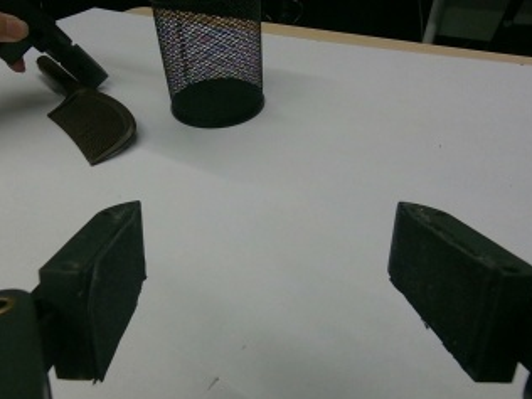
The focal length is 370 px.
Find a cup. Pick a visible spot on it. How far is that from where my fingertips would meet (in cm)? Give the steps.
Where the fingertips would meet: at (264, 222), depth: about 11.2 cm
Cup: at (207, 29), depth: about 24.8 cm
Forward = object depth - fingertip depth = 24.8 - 11.2 = 13.6 cm
Right of the fingertips: about -2.7 cm
Down from the fingertips: about -12.3 cm
Total distance = sqrt(forward^2 + right^2 + down^2) = sqrt(13.6^2 + (-2.7)^2 + (-12.3)^2) = 18.5 cm
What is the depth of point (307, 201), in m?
0.230
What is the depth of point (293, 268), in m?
0.193
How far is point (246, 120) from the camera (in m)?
0.303
